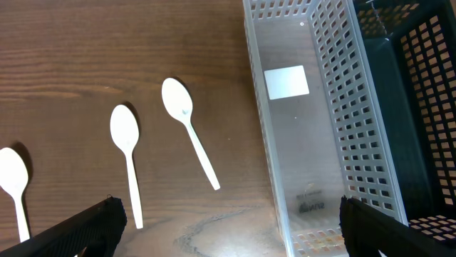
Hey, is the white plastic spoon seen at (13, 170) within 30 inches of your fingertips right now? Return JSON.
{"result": true}

